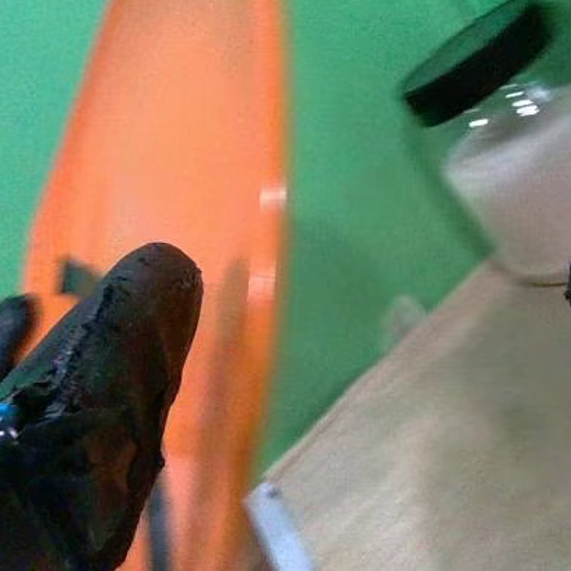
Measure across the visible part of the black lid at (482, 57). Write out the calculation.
Physical span: about 9.1 cm
Endpoints: (412, 108), (543, 13)
Apparent span = sqrt((543 - 412)^2 + (108 - 13)^2) = 162 px
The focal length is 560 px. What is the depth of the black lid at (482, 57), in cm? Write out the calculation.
Depth = focal length * physical span / apparent span = 560 * 9.1 / 162 = 31.5 cm
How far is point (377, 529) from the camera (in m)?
0.310
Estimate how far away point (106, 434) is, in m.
0.065
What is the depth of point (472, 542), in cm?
26.4
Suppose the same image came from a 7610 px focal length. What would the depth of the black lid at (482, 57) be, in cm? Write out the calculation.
Depth = focal length * physical span / apparent span = 7610 * 9.1 / 162 = 427.5 cm
